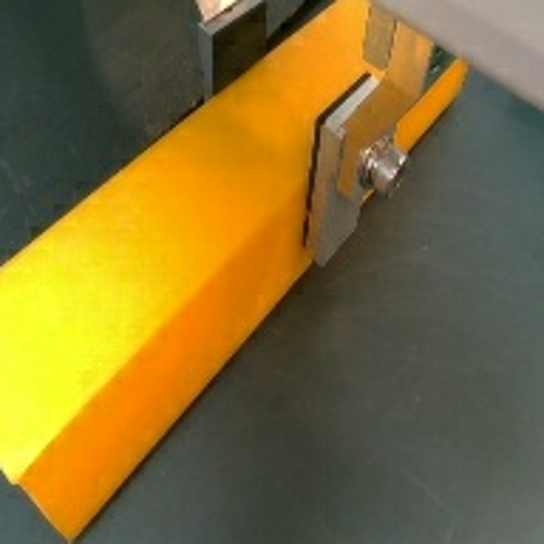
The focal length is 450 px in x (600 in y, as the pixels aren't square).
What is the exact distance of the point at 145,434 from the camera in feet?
0.366

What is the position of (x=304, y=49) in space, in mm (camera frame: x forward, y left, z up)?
(146, -11, 55)

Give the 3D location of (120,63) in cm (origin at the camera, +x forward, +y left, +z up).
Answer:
(16.9, 5.9, 6.1)

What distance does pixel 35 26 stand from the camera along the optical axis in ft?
0.494

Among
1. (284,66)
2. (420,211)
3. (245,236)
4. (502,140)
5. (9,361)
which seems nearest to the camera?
(9,361)

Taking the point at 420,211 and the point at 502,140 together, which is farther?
the point at 502,140

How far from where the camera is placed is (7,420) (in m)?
0.082

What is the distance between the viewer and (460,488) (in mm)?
121

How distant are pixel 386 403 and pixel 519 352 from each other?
46mm

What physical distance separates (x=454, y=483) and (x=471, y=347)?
35 millimetres

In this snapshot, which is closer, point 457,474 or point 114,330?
point 114,330

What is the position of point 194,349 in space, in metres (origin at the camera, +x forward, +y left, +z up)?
(0.110, 0.020, -0.015)

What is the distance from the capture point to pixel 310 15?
241mm

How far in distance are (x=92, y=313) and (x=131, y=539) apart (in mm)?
50

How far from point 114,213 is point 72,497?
5.0 centimetres

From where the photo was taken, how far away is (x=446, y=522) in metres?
0.117

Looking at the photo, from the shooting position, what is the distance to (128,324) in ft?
0.310

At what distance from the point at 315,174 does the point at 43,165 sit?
9.8cm

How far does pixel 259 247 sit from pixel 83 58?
9.8 centimetres

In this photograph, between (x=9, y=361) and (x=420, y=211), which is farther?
(x=420, y=211)

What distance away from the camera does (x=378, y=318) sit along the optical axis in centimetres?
14.8

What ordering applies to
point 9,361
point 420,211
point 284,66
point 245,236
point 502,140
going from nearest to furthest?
1. point 9,361
2. point 245,236
3. point 284,66
4. point 420,211
5. point 502,140

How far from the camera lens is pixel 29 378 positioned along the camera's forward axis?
3.41 inches
